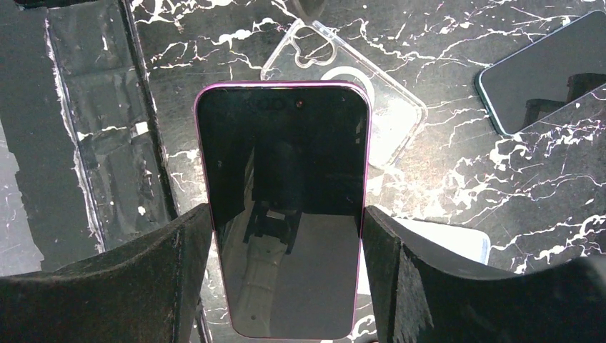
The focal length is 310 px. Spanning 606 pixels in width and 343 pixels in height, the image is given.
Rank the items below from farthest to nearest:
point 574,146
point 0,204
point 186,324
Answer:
point 574,146, point 0,204, point 186,324

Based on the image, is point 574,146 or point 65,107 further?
point 574,146

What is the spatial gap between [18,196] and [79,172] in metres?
0.06

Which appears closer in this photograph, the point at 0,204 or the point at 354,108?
the point at 354,108

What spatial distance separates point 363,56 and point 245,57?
0.11 m

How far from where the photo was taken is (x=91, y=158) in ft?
0.90

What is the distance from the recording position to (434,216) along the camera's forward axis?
30.8 centimetres

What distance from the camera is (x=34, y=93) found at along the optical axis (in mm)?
265

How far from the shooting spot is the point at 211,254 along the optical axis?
28.9 cm

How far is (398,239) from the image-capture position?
0.319ft

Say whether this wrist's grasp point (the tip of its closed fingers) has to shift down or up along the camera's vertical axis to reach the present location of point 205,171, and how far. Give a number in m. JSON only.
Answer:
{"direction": "up", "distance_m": 0.019}

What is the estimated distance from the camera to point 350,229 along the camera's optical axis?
148 millimetres

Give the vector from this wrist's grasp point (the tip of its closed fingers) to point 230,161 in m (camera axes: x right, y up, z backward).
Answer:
(-0.025, 0.023, 0.011)

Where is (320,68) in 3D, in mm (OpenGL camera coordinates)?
(16, 99, -288)

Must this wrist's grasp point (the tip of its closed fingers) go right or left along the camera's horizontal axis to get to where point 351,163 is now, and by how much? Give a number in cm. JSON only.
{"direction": "right", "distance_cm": 2.9}

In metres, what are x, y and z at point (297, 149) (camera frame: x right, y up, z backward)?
(-0.003, 0.011, -0.135)

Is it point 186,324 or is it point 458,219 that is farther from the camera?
point 458,219

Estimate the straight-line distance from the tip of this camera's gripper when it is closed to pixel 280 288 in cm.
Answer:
4.5

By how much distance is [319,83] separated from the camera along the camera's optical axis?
0.415 feet

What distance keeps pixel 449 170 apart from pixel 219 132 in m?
0.25

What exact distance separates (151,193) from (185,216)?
18.4 cm

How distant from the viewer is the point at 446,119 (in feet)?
0.99

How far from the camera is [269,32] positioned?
0.925ft

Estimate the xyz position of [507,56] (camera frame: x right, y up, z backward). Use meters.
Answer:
(0.203, 0.118, -0.305)

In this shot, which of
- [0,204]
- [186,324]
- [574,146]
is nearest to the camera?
[186,324]

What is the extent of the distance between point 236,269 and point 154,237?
6.9 centimetres

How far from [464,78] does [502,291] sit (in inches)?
12.10
